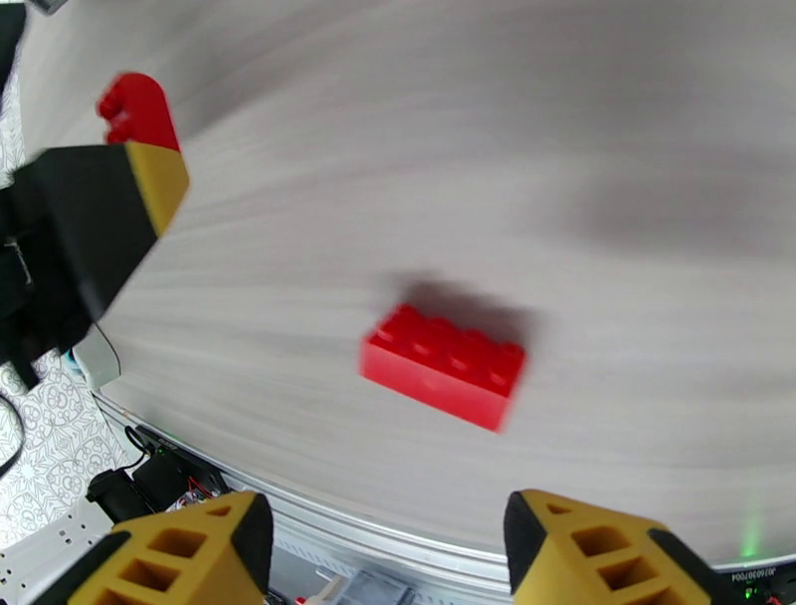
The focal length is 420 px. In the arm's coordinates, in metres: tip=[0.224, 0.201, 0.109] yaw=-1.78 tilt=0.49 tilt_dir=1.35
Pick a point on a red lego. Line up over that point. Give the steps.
Red lego: pixel (443, 366)
Spot straight below the gripper: (513, 328)
Gap right in the picture ≈ -0.019 m
Gap up in the picture ≈ -0.006 m
Picture right, in the arm's axes = (cos(yaw), sin(yaw)) = (cos(-1.78), sin(-1.78)) = (-0.208, -0.978)
Picture up, in the arm's axes = (-sin(yaw), cos(yaw)) = (0.978, -0.208)
Move = gap right × picture right + gap up × picture up = -0.019 × (-0.208, -0.978) + (-0.006) × (0.978, -0.208) = (-0.002, 0.020) m
Target = tip + move = (0.224, 0.201) + (-0.002, 0.020) = (0.222, 0.221) m
Distance to move = √((-0.002)² + 0.020²) = 0.02010 m
Lined up before the move (within 0.02 m)? 0.02010 ≥ 0.02, so no
